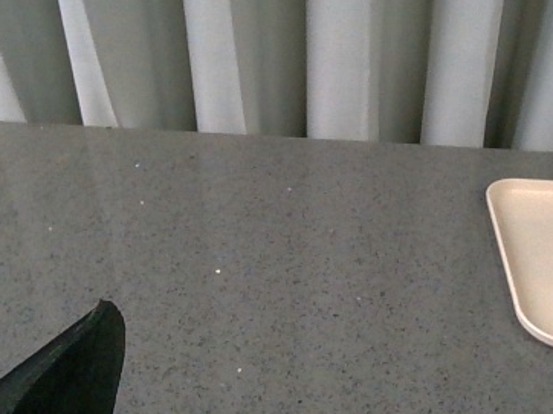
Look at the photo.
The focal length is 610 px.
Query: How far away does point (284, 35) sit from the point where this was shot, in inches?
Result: 26.3 inches
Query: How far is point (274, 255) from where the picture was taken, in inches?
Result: 20.1 inches
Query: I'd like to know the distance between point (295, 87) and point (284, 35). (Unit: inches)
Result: 2.5 inches
